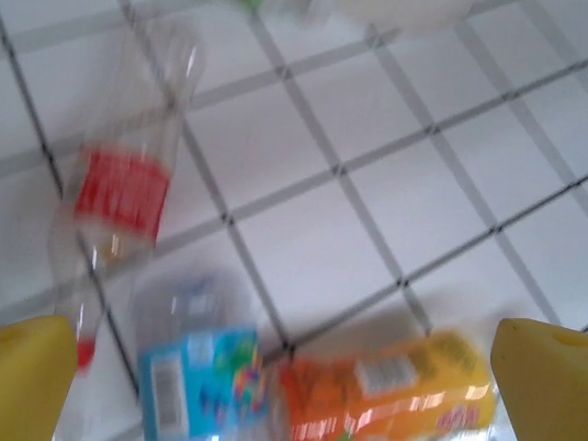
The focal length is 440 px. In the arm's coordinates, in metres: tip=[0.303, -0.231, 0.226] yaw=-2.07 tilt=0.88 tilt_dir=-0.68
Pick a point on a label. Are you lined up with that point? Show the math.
Label: at (203, 383)
Where the gripper would land, going straight down: (224, 353)
Offset right in the picture ≈ -0.011 m
Offset up in the picture ≈ -0.014 m
Picture right, in the arm's axes = (cos(yaw), sin(yaw)) = (cos(-2.07), sin(-2.07)) = (-0.479, -0.878)
Picture up, in the arm's axes = (-sin(yaw), cos(yaw)) = (0.878, -0.479)
Move = offset right × picture right + offset up × picture up = -0.011 × (-0.479, -0.878) + (-0.014) × (0.878, -0.479) = (-0.007, 0.016) m
Target = tip + move = (0.303, -0.231) + (-0.007, 0.016) = (0.296, -0.215) m
Distance to move = √((-0.007)² + 0.016²) = 0.017 m
Lined up (within 0.02 m)? 0.017 < 0.02, so yes
